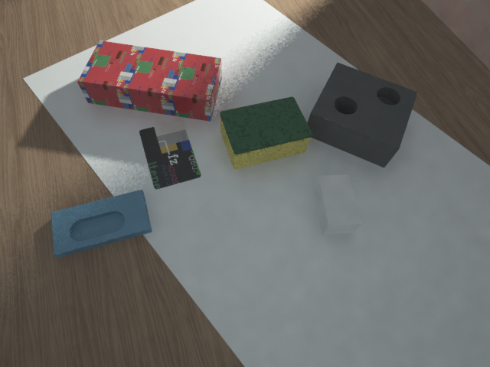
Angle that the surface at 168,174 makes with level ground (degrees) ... 0°
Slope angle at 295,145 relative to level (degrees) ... 89°
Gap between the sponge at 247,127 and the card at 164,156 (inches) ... 1.5 inches
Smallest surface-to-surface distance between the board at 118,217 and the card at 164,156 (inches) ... 0.5 inches
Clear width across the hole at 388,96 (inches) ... 1.1 inches
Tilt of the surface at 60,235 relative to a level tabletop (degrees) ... 0°
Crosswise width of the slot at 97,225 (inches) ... 0.9 inches
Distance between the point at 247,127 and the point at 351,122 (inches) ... 4.7 inches
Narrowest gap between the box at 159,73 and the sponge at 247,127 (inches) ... 0.8 inches
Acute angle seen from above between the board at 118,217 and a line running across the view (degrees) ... 18°
